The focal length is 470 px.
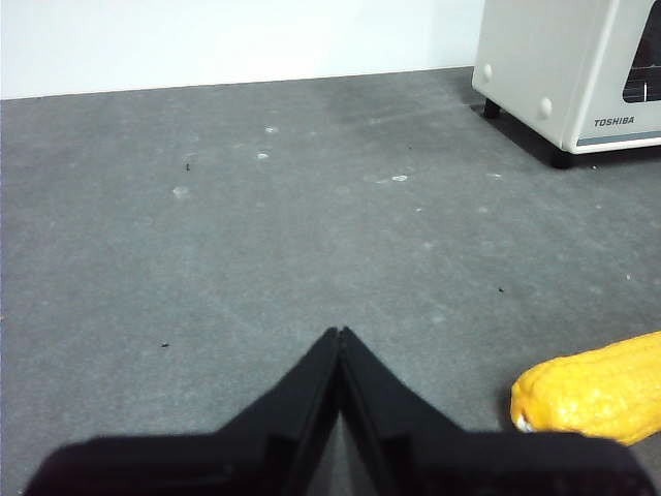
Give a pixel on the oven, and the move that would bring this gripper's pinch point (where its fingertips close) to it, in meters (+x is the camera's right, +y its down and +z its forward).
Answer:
(578, 72), offset (0.205, -0.180, 0.280)

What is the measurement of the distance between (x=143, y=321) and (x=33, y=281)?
9.7cm

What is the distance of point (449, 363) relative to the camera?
26.9 cm

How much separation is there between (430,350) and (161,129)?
42.8 centimetres

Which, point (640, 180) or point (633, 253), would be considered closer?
point (633, 253)

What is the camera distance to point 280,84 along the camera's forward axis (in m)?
0.69

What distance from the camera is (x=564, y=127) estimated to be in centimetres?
43.0

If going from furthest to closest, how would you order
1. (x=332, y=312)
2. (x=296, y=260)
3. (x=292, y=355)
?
(x=296, y=260) → (x=332, y=312) → (x=292, y=355)

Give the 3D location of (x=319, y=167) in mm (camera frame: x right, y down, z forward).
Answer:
(-19, -82, 472)

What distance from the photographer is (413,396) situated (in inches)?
3.57

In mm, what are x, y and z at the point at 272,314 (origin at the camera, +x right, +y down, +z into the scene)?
(-43, 43, 303)

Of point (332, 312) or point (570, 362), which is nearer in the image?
point (570, 362)

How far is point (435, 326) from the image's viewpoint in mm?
293

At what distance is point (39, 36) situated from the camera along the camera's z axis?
607 millimetres

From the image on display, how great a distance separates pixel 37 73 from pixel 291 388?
716 millimetres

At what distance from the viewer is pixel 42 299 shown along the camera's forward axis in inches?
12.38

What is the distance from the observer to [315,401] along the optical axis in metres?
0.09

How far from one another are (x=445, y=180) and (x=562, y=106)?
121 mm
